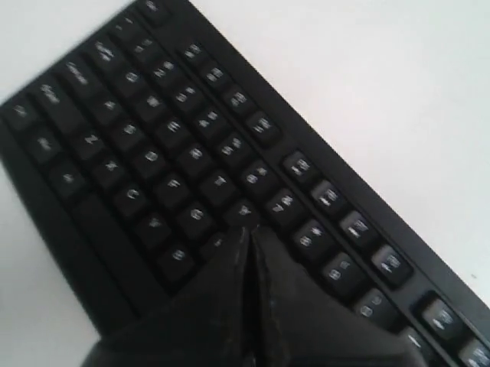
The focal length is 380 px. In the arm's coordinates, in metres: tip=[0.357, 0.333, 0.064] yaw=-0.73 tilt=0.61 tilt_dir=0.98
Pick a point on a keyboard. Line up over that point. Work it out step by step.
Keyboard: at (150, 143)
Spot straight below the gripper: (257, 270)
Offset right in the image ≈ -0.056 m
Offset up in the image ≈ 0.064 m
Image right, in the arm's axes = (cos(yaw), sin(yaw)) = (cos(-0.73), sin(-0.73)) = (0.745, -0.667)
Image up, in the arm's axes = (-sin(yaw), cos(yaw)) = (0.667, 0.745)
Move = offset right × image right + offset up × image up = -0.056 × (0.745, -0.667) + 0.064 × (0.667, 0.745) = (0.001, 0.085) m
New position = tip + move = (0.357, 0.333) + (0.001, 0.085) = (0.358, 0.418) m
Length of the move = √(0.001² + 0.085²) = 0.085 m
Already lined up (within 0.02 m)? 0.085 ≥ 0.02, so no
